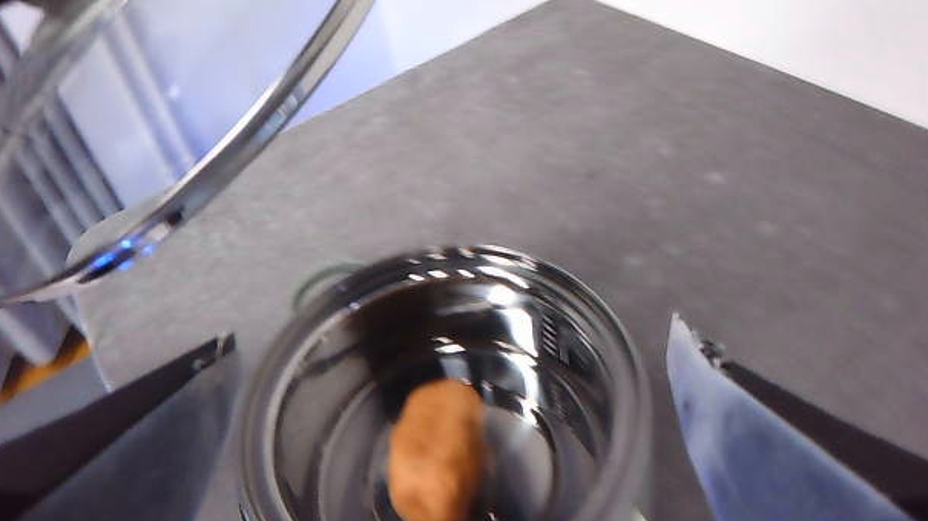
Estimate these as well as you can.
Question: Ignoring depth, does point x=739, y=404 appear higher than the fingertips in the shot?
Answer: no

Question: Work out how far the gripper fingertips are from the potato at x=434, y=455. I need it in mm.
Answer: 298

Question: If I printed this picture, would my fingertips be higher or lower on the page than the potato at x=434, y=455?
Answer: higher

